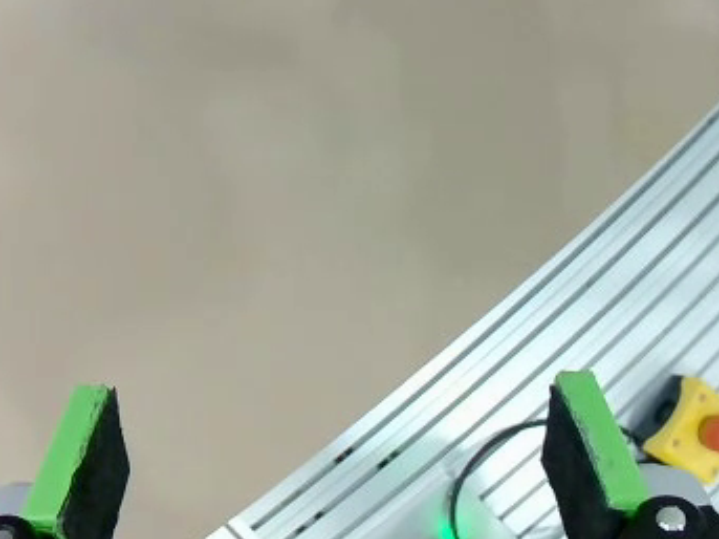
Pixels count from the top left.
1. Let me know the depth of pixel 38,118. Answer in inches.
19.8 inches
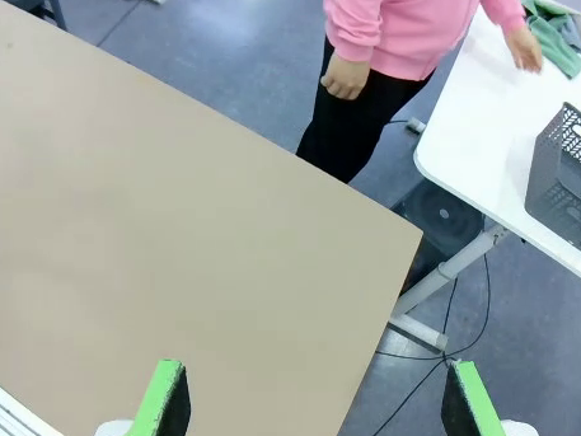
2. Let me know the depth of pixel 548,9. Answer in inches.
52.1 inches
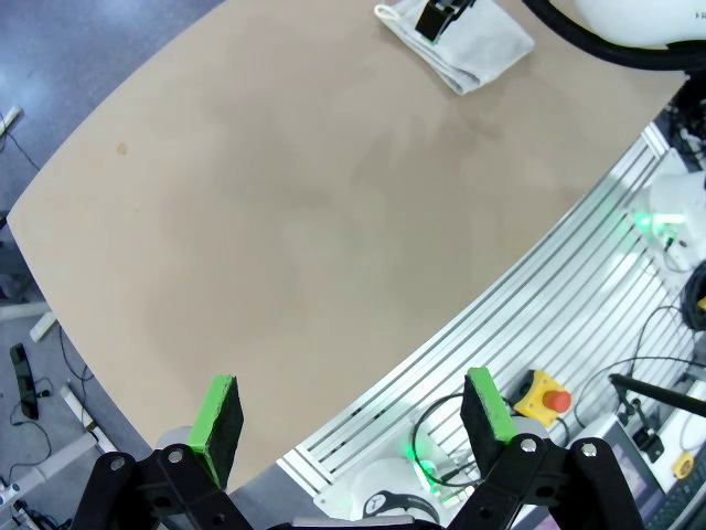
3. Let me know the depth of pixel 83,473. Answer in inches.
54.2 inches
